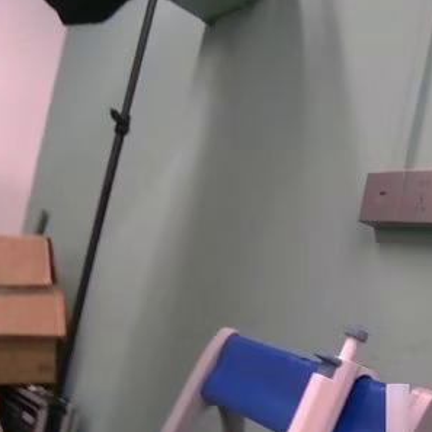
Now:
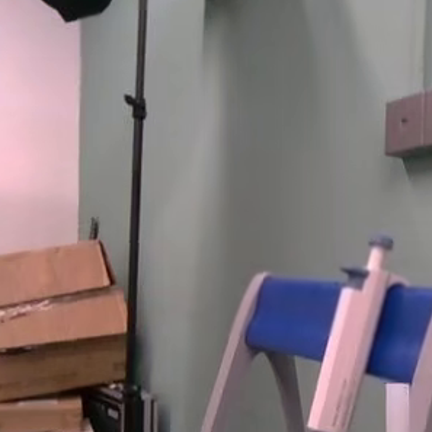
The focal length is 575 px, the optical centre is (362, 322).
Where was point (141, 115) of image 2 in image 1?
[123, 131]
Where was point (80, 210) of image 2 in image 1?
[31, 200]
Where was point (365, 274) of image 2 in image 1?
[338, 363]
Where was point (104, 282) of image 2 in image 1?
[45, 281]
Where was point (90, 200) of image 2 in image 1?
[44, 192]
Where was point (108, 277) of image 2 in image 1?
[51, 276]
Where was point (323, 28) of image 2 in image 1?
[318, 86]
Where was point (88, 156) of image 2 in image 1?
[50, 147]
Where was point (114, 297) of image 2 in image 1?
[53, 298]
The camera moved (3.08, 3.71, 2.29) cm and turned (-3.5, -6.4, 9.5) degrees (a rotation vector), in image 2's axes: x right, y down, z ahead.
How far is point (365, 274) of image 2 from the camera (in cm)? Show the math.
In image 1: (338, 363)
Lens distortion: small
Corrected for the turn = (338, 363) rotated by (3.5, 6.4, -9.5) degrees = (406, 326)
Shift in y = 326 - 274 = 52 px
Pixels from centre = 326 - 322 = 4 px
Depth = (focal length · move down - pixels from centre · move ahead) / shift = (575 · 3.71 - 4 · 2.29) / 52 = (2133.25 - 9.16) / 52 = 2124.09 / 52 = 40.8 cm
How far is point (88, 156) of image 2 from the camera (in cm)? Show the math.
In image 1: (50, 147)
Lens distortion: small
Corrected for the turn = (50, 147) rotated by (3.5, 6.4, -9.5) degrees = (98, 166)
Shift in x = 98 - 88 = 10 px
Pixels from centre = 98 - 362 = -264 px
Depth = (focal length · move right - pixels from centre · move ahead) / shift = (575 · 3.08 - (-264) · 2.29) / 10 = (1771 - (-604.56)) / 10 = 2375.56 / 10 = 237.6 cm
